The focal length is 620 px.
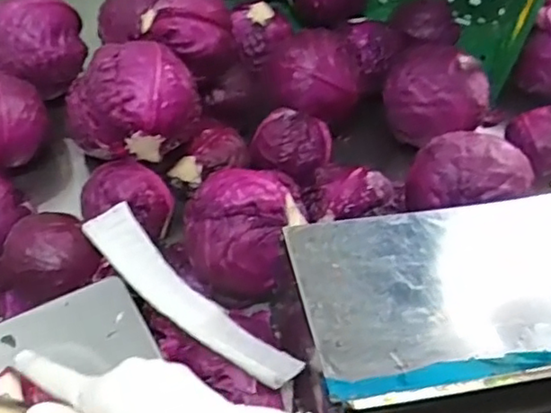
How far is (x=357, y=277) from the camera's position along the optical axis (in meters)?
0.546

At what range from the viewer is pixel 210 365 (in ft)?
1.858

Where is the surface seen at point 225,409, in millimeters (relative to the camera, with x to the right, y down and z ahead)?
(-31, 123, 373)

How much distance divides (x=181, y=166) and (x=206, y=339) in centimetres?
25.4

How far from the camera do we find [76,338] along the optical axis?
1.780ft

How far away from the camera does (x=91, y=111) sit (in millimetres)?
652

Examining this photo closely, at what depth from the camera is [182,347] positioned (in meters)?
0.605

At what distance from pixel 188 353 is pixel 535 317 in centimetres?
31.4

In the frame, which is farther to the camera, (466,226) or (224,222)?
(466,226)

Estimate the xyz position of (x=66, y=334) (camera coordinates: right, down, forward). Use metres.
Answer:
(-0.186, 0.114, 0.543)

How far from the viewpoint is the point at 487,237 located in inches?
31.75

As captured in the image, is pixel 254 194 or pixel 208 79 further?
pixel 208 79

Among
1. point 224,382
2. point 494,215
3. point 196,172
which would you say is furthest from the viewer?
point 494,215

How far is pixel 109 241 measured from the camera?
61.8 cm

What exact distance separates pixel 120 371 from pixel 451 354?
27.8cm

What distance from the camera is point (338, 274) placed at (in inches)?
21.44

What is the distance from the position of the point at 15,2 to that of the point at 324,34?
1.337ft

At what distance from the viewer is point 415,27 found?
95.5 cm

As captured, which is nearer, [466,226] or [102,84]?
[102,84]

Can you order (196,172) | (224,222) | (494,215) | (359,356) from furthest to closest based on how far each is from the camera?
(494,215)
(196,172)
(224,222)
(359,356)

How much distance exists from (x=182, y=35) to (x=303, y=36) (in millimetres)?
167

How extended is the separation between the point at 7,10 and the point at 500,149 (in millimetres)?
632

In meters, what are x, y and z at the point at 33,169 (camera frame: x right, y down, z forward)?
(-0.336, -0.052, 0.842)
